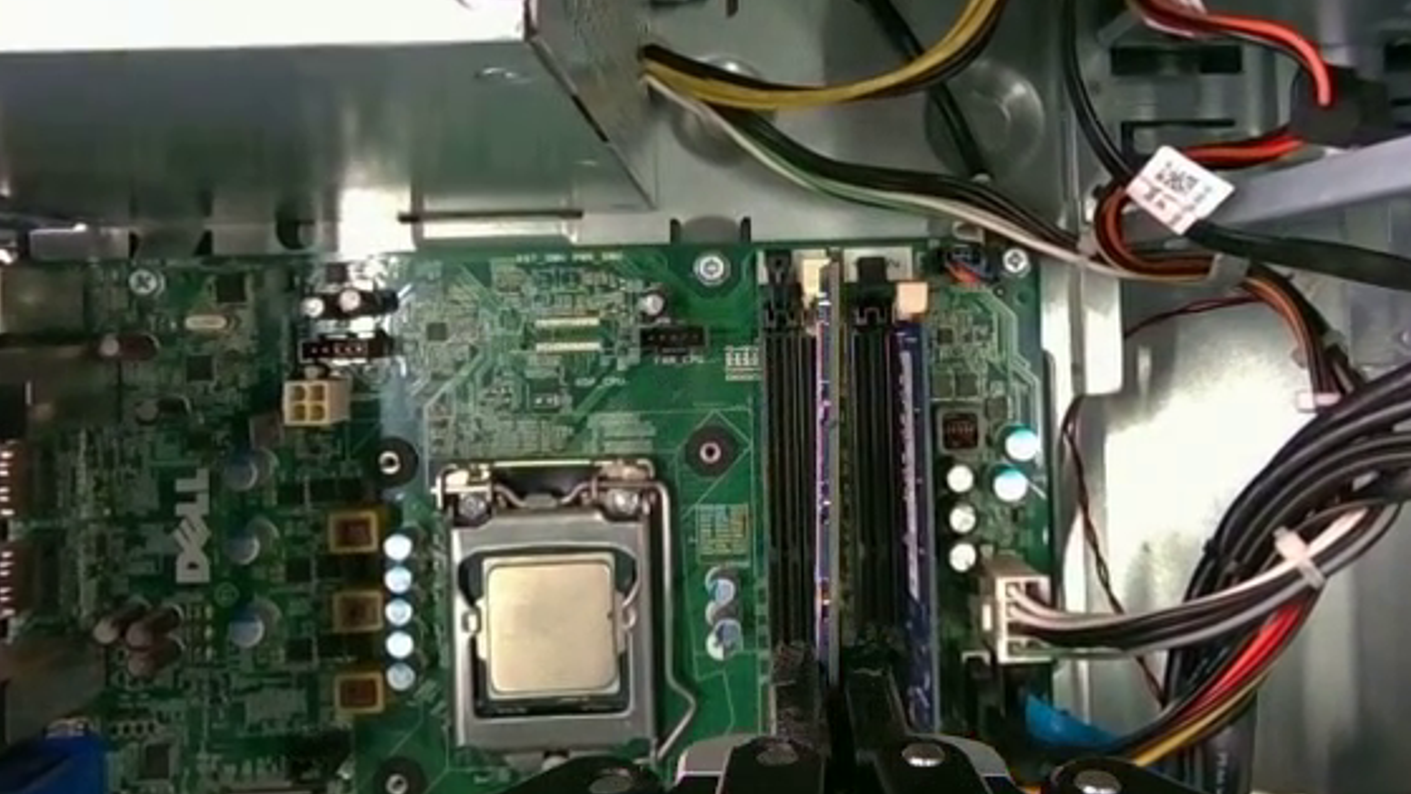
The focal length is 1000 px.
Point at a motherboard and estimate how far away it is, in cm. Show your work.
Position in the image: (406, 533)
Endpoints: (45, 576), (1050, 550)
Span in the image = sqrt((1050 - 45)^2 + (576 - 550)^2) = 1005 px
Actual span ≈ 23.6 cm
Distance from the camera = focal length * actual span / span in the image = 1000 * 23.6 / 1005 = 23.5 cm
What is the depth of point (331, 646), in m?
0.232
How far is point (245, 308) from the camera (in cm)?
23.4
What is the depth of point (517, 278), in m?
0.237
